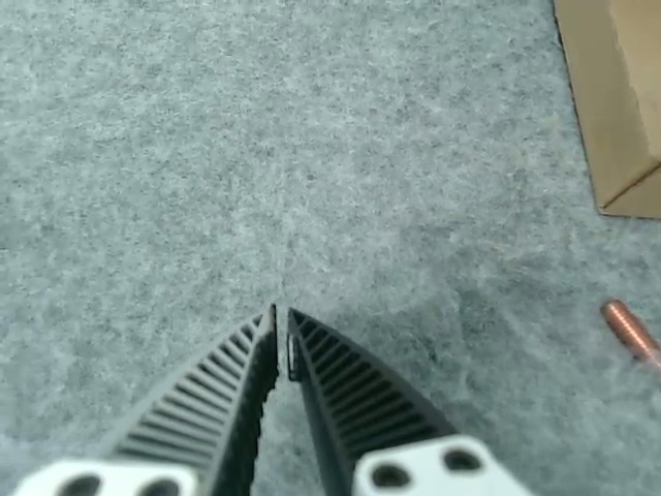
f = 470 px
Find the depth of pixel 556,392. A rough figure will do.
About 7 in
How much distance separates the camera from pixel 23,402? A rough figure will do.
About 7 in
Guess how far pixel 616,157 is from the lens. A rough figure will do.
About 7 in
What's the distance to pixel 273,273 from the camera position? A rough figure will do.
About 7 in
Can you tell how far pixel 167,98 is from the camera? A rough figure will do.
About 8 in
Find the distance between pixel 59,330 and the camera. A rough figure will do.
About 7 in
